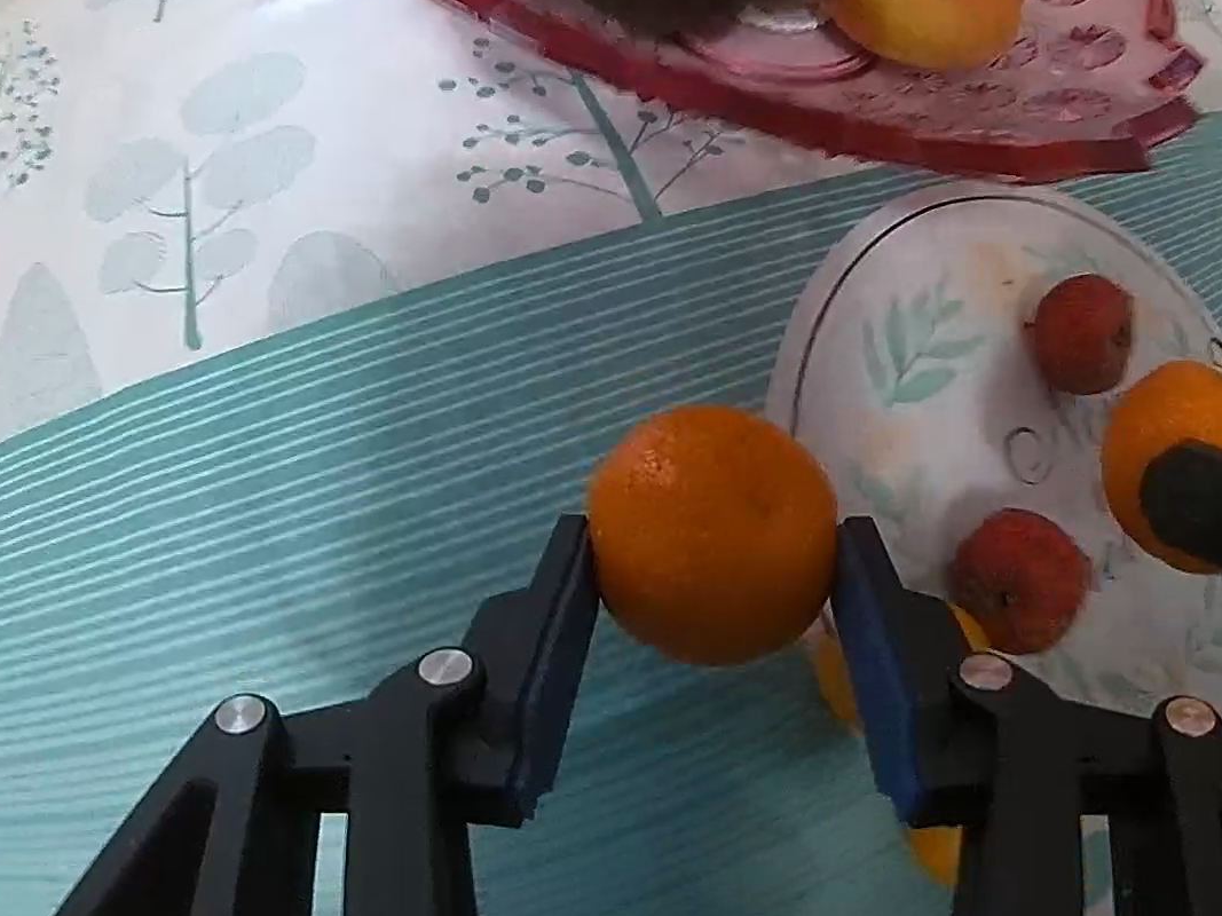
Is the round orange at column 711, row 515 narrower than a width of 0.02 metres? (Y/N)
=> N
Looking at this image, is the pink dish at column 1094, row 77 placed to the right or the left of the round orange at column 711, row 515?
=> Right
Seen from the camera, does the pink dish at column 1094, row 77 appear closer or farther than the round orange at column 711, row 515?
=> Farther
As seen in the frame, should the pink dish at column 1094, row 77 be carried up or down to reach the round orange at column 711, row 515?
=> Down
